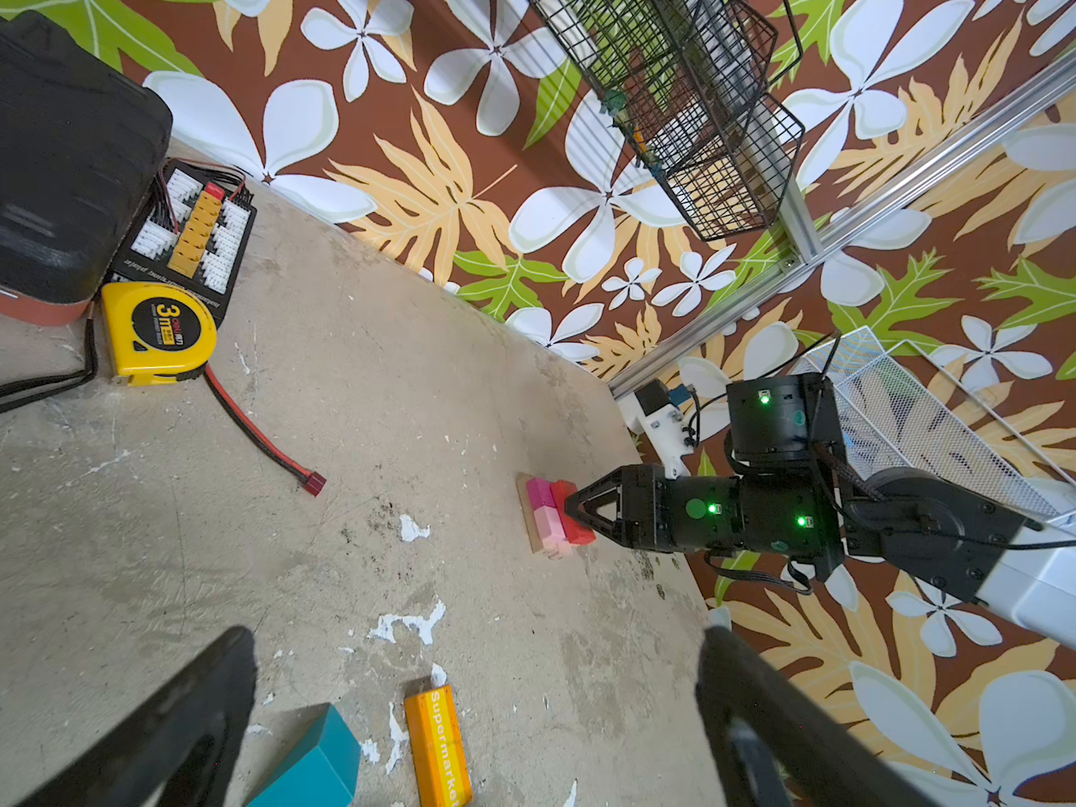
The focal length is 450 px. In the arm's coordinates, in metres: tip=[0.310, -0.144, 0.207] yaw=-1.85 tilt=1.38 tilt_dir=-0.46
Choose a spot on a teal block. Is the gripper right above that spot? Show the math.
Teal block: pixel (316, 775)
Going straight down, the gripper lands: below the picture
Offset right in the picture ≈ 0.055 m
Offset up in the picture ≈ 0.014 m
Picture right, in the arm's axes = (cos(yaw), sin(yaw)) = (cos(-1.85), sin(-1.85)) = (-0.276, -0.961)
Picture up, in the arm's axes = (-sin(yaw), cos(yaw)) = (0.961, -0.276)
Move = offset right * picture right + offset up * picture up = 0.055 * (-0.276, -0.961) + 0.014 * (0.961, -0.276) = (-0.002, -0.057) m
Target = tip + move = (0.310, -0.144) + (-0.002, -0.057) = (0.308, -0.201) m
Length of the move = sqrt((-0.002)^2 + (-0.057)^2) = 0.057 m
Lined up (within 0.02 m)? 0.057 >= 0.02, so no
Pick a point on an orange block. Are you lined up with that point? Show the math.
Orange block: pixel (428, 710)
Going straight down, the gripper lands: below the picture
Offset right in the picture ≈ 0.126 m
Offset up in the picture ≈ 0.054 m
Picture right, in the arm's axes = (cos(yaw), sin(yaw)) = (cos(-1.85), sin(-1.85)) = (-0.276, -0.961)
Picture up, in the arm's axes = (-sin(yaw), cos(yaw)) = (0.961, -0.276)
Move = offset right * picture right + offset up * picture up = 0.126 * (-0.276, -0.961) + 0.054 * (0.961, -0.276) = (0.017, -0.136) m
Target = tip + move = (0.310, -0.144) + (0.017, -0.136) = (0.327, -0.280) m
Length of the move = sqrt(0.017^2 + (-0.136)^2) = 0.137 m
Lined up (within 0.02 m)? 0.137 >= 0.02, so no
